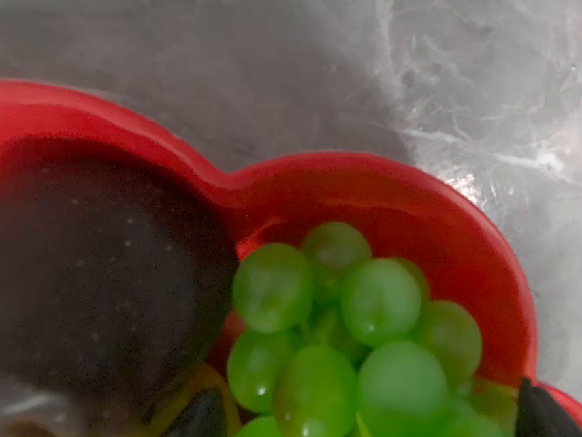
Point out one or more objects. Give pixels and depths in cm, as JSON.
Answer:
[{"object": "dark avocado", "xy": [61, 301], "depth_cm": 9.0}]

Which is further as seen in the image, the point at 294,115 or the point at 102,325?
the point at 294,115

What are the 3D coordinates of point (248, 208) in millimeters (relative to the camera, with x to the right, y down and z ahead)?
(-9, -3, 107)

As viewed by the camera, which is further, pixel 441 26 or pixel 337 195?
pixel 441 26

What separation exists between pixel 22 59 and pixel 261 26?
0.217 feet

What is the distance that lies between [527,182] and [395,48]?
6.2 cm

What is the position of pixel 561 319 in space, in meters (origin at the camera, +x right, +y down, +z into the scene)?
(0.101, 0.035, 0.163)

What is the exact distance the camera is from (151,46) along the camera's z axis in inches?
5.22

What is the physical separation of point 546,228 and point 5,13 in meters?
0.176

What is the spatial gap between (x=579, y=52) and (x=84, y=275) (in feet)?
0.479

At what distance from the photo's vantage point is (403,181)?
3.73 inches

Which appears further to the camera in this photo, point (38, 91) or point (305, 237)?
point (305, 237)

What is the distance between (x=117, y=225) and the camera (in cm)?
9.7

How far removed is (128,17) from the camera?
0.130 m

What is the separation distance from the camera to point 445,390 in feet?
0.306

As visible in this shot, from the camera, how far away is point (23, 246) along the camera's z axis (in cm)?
9.2

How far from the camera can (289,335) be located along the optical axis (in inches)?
4.33

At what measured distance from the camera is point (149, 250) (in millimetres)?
98
